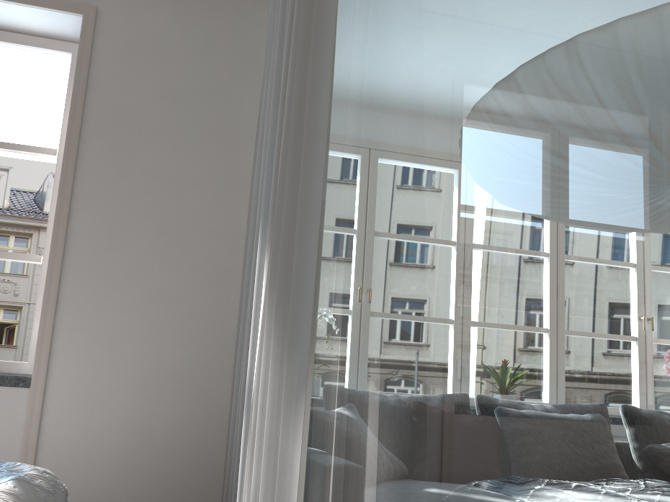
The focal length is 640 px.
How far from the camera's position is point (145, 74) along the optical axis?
10.1 ft

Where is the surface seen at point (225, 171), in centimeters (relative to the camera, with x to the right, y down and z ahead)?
(-51, -37, 306)

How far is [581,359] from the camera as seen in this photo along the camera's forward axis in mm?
450

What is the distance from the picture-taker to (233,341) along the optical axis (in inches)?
113

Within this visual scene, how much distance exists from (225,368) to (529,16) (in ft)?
8.06

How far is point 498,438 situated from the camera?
557 mm

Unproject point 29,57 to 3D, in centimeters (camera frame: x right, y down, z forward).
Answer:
(-1360, -857, 2939)

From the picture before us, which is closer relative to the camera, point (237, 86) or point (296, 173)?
point (296, 173)

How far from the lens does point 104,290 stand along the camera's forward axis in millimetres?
2818

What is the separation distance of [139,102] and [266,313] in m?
2.18

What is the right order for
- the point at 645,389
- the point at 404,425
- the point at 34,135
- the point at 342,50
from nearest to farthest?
the point at 645,389, the point at 404,425, the point at 342,50, the point at 34,135

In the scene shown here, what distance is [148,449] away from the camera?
106 inches

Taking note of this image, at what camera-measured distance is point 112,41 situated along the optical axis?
309 centimetres

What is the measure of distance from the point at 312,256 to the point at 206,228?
6.11 ft

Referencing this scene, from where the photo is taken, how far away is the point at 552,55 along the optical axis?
1.81ft

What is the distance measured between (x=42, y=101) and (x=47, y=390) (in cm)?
3033

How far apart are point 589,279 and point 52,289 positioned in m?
2.70

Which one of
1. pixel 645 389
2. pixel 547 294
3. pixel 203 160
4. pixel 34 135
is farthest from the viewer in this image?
pixel 34 135

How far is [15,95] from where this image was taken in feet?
96.5

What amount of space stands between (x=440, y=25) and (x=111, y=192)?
236cm

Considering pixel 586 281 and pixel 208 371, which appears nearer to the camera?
pixel 586 281

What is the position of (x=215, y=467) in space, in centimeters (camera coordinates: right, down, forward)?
(-52, 95, 274)

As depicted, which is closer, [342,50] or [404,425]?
[404,425]
